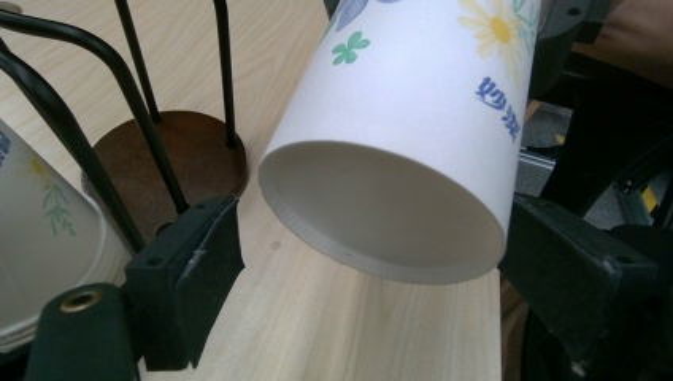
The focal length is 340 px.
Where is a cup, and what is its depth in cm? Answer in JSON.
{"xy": [389, 164], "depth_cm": 5.8}
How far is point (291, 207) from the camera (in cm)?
8.4
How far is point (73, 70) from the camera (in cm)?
30.4
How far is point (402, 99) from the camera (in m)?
0.059
